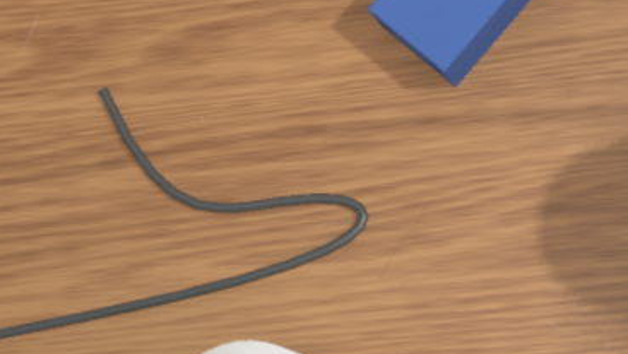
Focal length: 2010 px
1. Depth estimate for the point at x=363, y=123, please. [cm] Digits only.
104.0
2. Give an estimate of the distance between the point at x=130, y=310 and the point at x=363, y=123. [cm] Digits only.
15.4
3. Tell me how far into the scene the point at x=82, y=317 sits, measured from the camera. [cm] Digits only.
105.2
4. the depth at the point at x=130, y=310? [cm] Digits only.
104.7
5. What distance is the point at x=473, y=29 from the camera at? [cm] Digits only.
99.6
